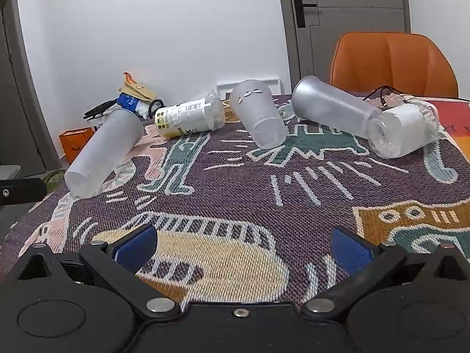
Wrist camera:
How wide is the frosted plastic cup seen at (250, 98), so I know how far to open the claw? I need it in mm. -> 63 mm
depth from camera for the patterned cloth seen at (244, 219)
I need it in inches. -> 11.1 in
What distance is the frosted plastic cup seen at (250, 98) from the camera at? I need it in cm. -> 45.8 cm
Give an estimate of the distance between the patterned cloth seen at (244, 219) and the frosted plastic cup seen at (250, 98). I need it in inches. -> 9.6 in
